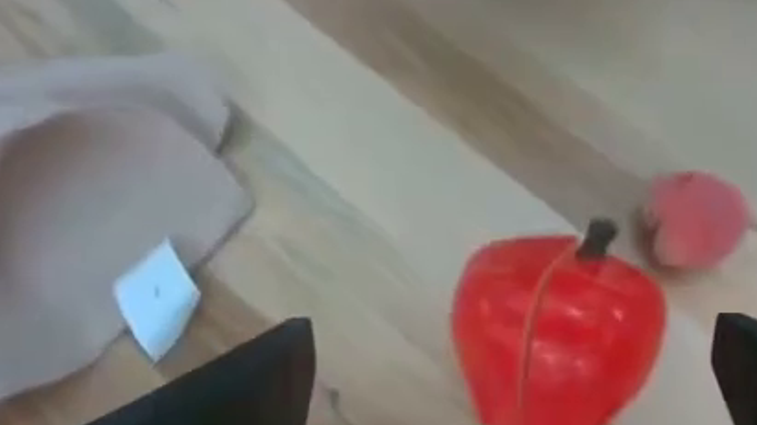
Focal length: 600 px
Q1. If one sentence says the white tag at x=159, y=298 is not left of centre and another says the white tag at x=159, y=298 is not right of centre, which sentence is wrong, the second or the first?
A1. The first.

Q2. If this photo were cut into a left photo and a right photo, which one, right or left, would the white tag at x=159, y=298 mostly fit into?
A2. Left.

